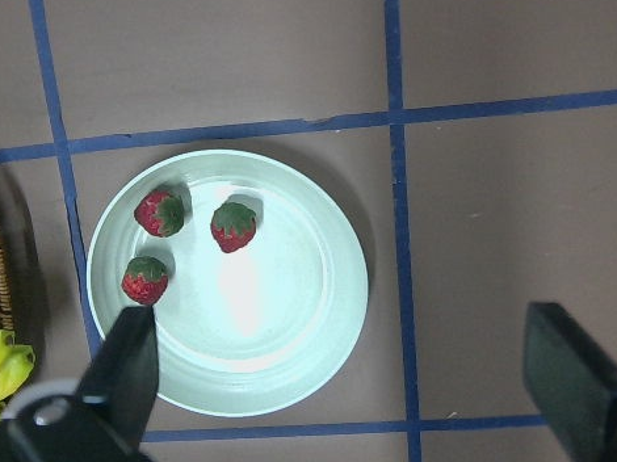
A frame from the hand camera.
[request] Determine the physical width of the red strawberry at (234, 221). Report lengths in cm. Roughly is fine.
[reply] 3
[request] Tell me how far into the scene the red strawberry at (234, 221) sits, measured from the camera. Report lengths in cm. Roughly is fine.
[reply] 41
